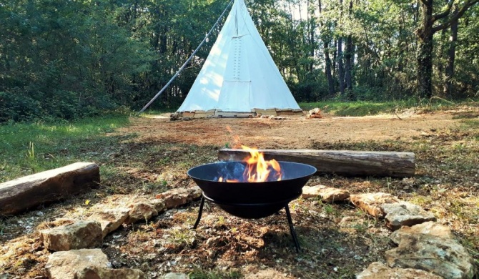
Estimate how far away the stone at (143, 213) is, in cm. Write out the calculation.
Edges: (124, 221), (158, 212)
Actual size ≈ 24.4 cm
Apparent size = √((158 - 124)² + (221 - 212)²) = 35 px
Focal length ≈ 320 px
Depth = focal length × actual size / apparent size = 320 × 24.4 / 35 = 223.1 cm
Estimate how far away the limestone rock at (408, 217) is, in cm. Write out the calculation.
Edges: (386, 224), (432, 213)
Actual size ≈ 31.7 cm
Apparent size = √((432 - 386)² + (224 - 213)²) = 47 px
Depth = focal length × actual size / apparent size = 320 × 31.7 / 47 = 215.8 cm
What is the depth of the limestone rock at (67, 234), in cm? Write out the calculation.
Edges: (41, 239), (102, 233)
Actual size ≈ 35.4 cm
Apparent size = √((102 - 41)² + (239 - 233)²) = 61 px
Depth = focal length × actual size / apparent size = 320 × 35.4 / 61 = 185.7 cm
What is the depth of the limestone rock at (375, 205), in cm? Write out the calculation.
Edges: (349, 200), (400, 200)
Actual size ≈ 38.8 cm
Apparent size = 400 - 349 = 51 px
Depth = focal length × actual size / apparent size = 320 × 38.8 / 51 = 243.5 cm
